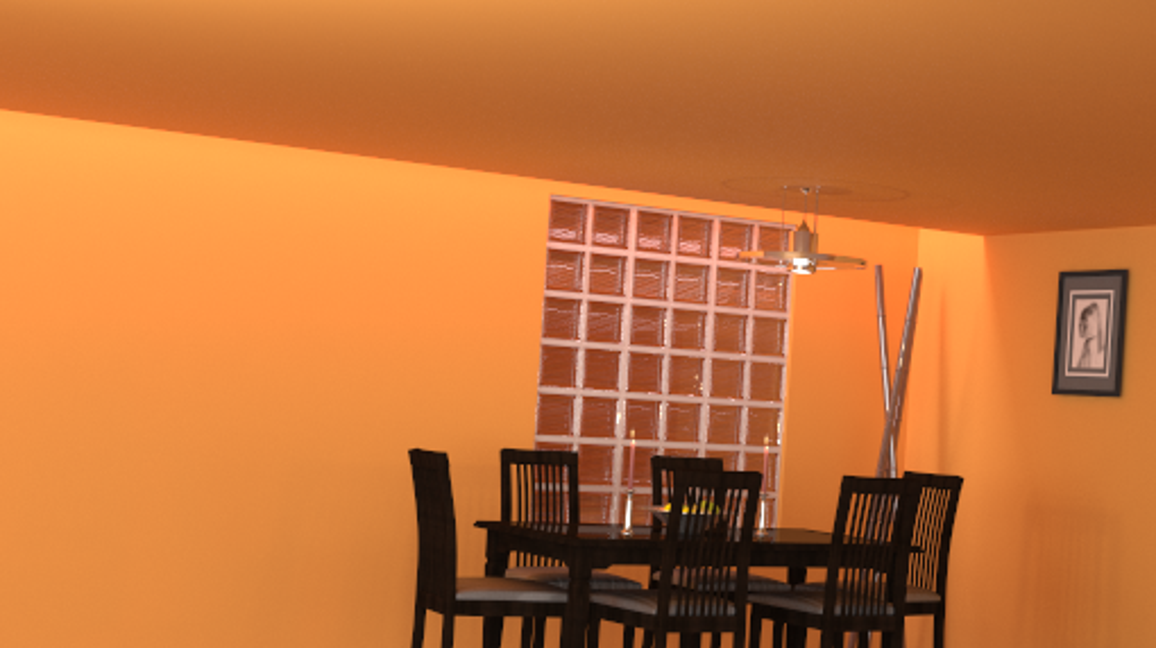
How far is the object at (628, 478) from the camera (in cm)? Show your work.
Edges: (632, 438), (628, 528)
Real size ≈ 27.5 cm
Size in pixels = sqrt((632 - 628)^2 + (528 - 438)^2) = 90 px
Focal length ≈ 2010 px
Distance from the camera = focal length * real size / size in pixels = 2010 * 27.5 / 90 = 614.2 cm
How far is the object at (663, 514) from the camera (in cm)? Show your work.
Edges: (646, 526), (742, 516)
Real size ≈ 30.6 cm
Size in pixels = sqrt((742 - 646)^2 + (526 - 516)^2) = 97 px
Distance from the camera = focal length * real size / size in pixels = 2010 * 30.6 / 97 = 634.1 cm
